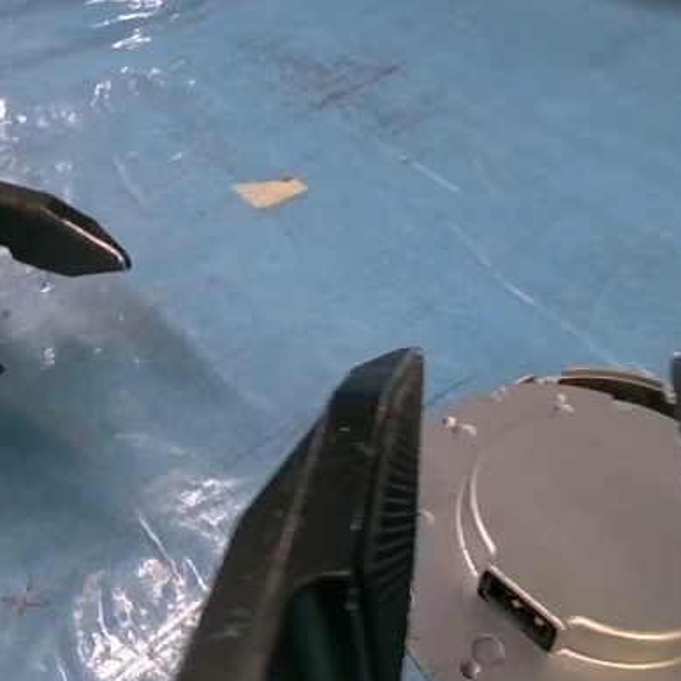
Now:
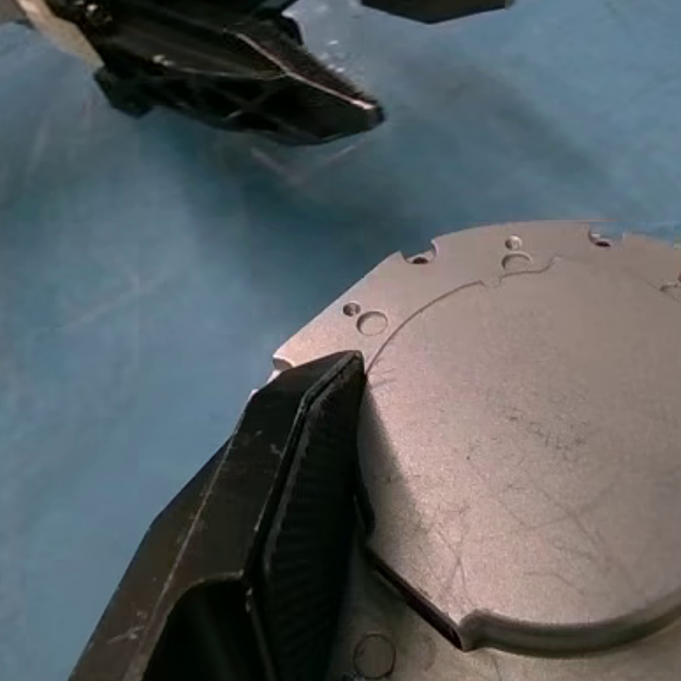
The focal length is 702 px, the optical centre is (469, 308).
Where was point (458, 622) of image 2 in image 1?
moved
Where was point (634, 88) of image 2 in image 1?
[302, 299]
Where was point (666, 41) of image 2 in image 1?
[328, 260]
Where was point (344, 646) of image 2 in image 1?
on the gripper
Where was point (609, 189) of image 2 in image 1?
[279, 380]
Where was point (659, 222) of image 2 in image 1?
[314, 404]
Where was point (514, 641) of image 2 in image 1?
moved
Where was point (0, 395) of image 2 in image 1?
out of view
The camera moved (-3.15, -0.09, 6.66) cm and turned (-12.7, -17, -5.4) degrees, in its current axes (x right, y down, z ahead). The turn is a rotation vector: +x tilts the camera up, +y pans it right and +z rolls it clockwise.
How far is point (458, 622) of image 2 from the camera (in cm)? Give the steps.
In image 1: it moved, so can't triangulate
Depth by eye ≈ 7.7 cm
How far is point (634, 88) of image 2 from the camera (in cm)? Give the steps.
In image 1: (302, 299)
Lens distortion: small
With the camera's turn undone = (302, 299) rotated by (12.7, 17, 5.4) degrees = (521, 136)
Disparity in x = 521 - 634 = -113 px
Pixels from centre = 521 - 469 = 52 px
Depth = (focal length × move right - pixels from centre × move ahead) / disparity = (702 × (-3.15) - 52 × 6.66) / (-113) = (-2211.3 - 346.32) / (-113) = -2557.62 / (-113) = 22.6 cm
